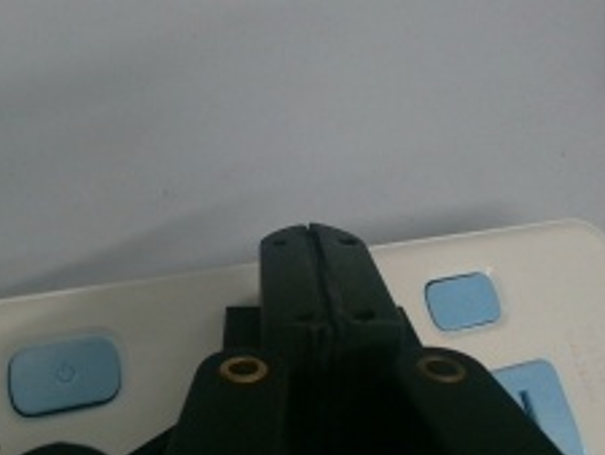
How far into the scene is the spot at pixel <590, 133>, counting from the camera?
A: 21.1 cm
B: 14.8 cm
A: 21.1 cm

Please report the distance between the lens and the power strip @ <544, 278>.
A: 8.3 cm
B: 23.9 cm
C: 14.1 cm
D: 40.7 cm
C: 14.1 cm

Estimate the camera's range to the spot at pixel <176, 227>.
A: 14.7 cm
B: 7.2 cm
A: 14.7 cm

